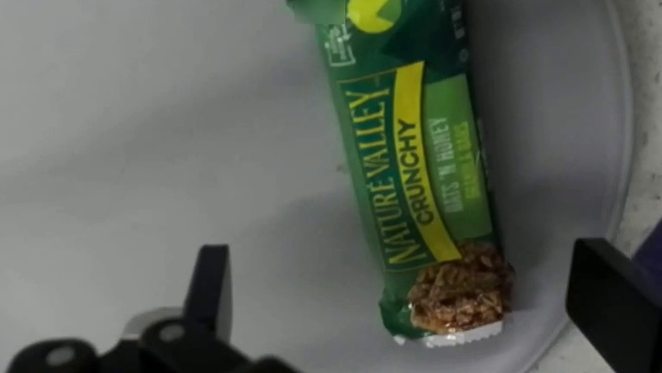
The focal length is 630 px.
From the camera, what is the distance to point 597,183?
0.213 metres

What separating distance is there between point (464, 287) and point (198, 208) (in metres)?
0.093

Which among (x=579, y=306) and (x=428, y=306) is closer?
(x=579, y=306)

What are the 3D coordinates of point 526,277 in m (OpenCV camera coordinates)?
(0.069, 0.032, 0.230)

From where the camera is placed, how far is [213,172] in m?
0.212

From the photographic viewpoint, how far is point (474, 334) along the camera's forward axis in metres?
0.215

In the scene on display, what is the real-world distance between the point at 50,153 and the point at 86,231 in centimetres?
3.1

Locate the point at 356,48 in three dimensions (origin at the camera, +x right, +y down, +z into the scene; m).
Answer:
(0.007, -0.039, 0.180)

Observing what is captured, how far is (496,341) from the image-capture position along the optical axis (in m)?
0.241

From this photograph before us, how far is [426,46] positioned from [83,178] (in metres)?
0.120

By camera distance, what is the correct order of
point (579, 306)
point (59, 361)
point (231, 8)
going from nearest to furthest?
point (59, 361) < point (579, 306) < point (231, 8)

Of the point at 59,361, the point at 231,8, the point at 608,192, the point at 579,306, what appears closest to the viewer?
the point at 59,361

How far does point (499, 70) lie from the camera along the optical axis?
0.199 meters

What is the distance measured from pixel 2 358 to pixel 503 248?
0.620 feet

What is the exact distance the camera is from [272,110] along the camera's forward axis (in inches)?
8.02

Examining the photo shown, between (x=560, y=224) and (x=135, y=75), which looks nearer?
(x=135, y=75)

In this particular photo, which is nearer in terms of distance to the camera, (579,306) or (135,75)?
(579,306)

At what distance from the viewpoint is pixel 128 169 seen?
209mm

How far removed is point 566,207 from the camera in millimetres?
218

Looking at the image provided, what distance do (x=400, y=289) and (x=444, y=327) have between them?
1.9 cm

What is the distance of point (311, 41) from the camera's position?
0.641ft

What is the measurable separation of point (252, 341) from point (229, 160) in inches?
2.96

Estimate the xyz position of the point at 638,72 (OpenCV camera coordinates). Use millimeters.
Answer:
(95, -35, 206)
